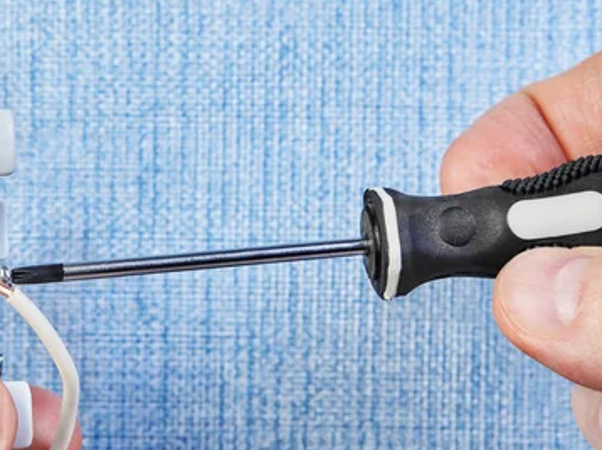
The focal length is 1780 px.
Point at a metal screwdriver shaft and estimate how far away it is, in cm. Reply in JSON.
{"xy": [185, 261], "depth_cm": 32.7}
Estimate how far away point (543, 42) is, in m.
0.41
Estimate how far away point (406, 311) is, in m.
0.41
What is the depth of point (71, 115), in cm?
40.6
